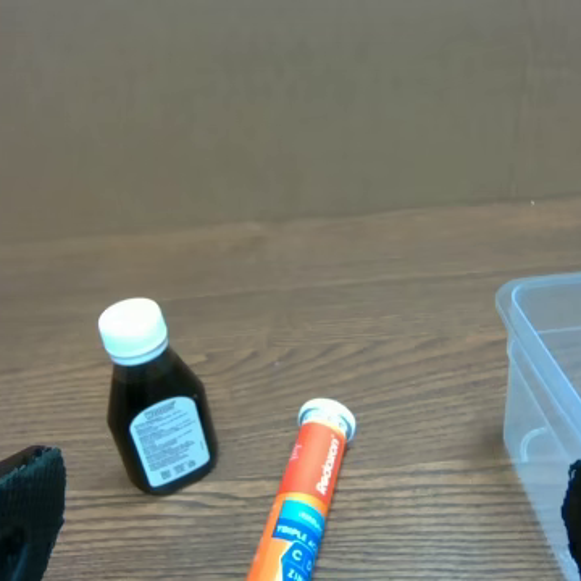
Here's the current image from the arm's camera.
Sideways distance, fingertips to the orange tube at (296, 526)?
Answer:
left by 0.3 in
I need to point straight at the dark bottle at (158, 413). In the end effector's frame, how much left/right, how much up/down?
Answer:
left by 3.1 in, down by 4.0 in
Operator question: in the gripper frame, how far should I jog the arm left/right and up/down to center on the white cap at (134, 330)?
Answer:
left by 3.4 in, down by 2.2 in
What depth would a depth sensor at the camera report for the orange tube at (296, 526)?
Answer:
9.5 in
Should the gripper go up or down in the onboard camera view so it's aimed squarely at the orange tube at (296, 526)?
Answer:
down
